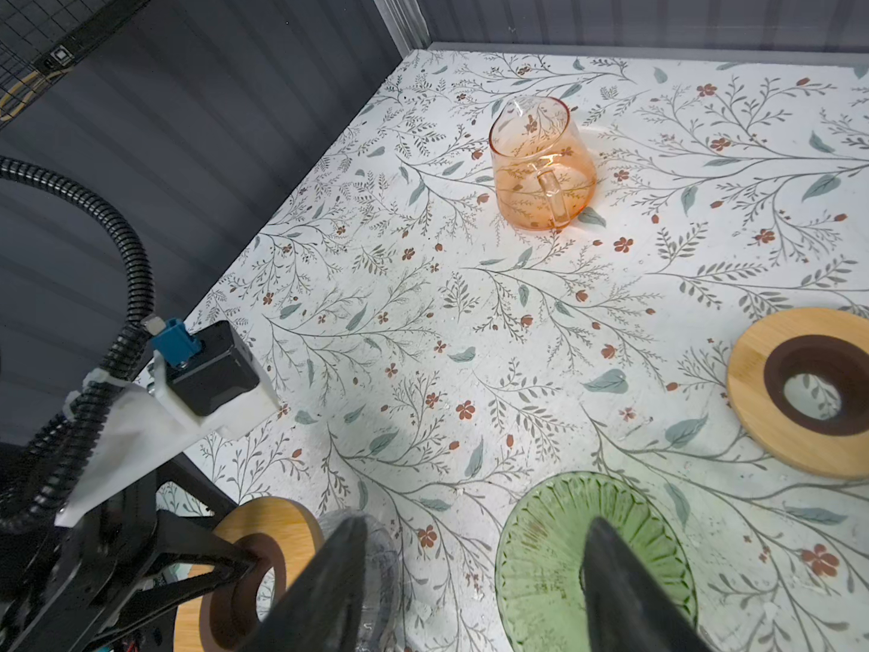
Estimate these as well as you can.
> Robot, how far are your fingertips from the handle? Tell me briefly.
Something like 12.0in.
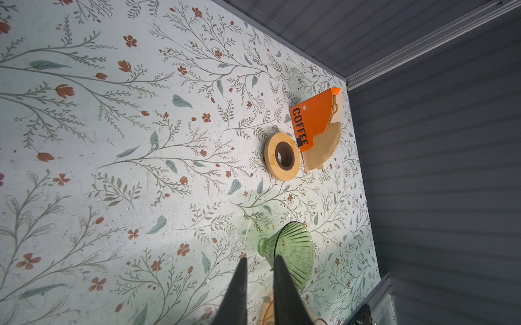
> Robot, how far are your fingertips from the orange filter pack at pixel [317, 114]? Tell me briefly.
Something like 15.1in.
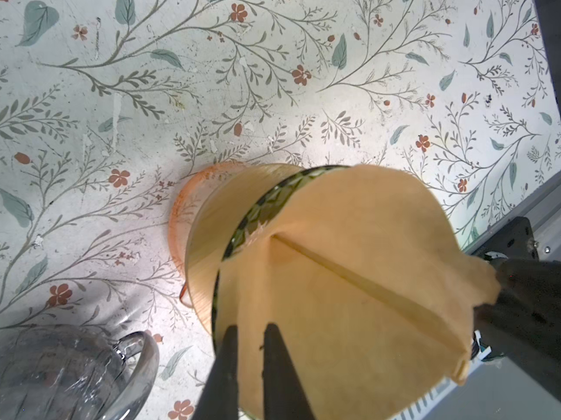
> Robot, how far are your fingertips from the brown paper coffee filter at pixel [373, 353]? Tell me briefly.
Something like 2.3in.
